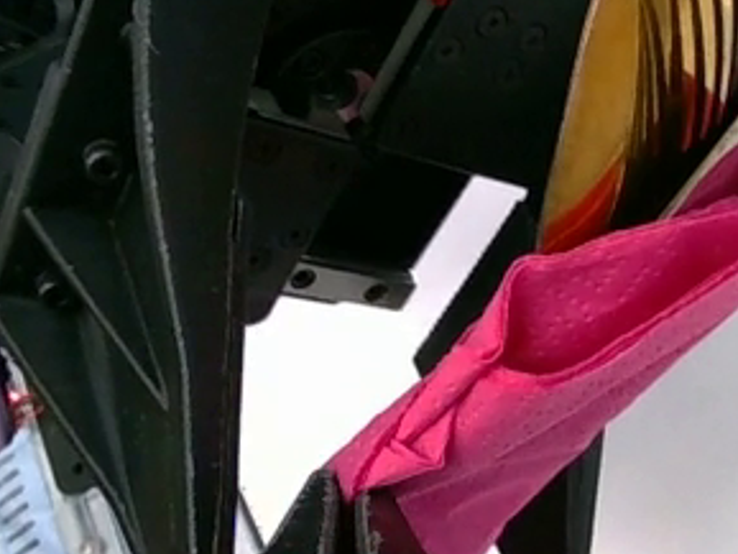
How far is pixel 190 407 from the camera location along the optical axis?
0.149 metres

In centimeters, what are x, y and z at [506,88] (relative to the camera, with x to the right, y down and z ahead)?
(2.7, -3.7, 20.1)

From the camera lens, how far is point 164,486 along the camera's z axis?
0.506ft

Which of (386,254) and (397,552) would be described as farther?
(386,254)

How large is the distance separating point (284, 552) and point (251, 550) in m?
0.347

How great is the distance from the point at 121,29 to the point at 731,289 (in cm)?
10.1

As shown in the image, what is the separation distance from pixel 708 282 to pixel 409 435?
43 millimetres

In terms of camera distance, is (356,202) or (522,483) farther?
(356,202)

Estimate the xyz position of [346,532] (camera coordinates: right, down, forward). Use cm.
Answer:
(-0.3, 3.1, 12.0)

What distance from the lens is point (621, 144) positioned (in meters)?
0.136

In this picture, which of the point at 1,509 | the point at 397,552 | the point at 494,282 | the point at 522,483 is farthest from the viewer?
the point at 1,509

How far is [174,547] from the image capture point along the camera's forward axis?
0.150 m

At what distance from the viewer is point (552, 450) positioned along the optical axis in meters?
0.144

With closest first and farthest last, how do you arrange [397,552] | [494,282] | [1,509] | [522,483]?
1. [397,552]
2. [522,483]
3. [494,282]
4. [1,509]

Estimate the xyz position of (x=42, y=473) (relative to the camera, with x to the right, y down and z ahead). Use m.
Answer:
(-0.168, 0.101, 0.505)

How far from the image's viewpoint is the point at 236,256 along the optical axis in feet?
0.516

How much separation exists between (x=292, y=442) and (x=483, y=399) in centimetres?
33.2

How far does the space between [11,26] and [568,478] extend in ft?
0.650

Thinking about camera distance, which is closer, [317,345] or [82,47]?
[82,47]

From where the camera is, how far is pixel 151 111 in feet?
0.490

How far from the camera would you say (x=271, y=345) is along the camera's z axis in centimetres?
48.2

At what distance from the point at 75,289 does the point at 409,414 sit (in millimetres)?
86

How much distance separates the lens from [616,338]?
0.130 meters
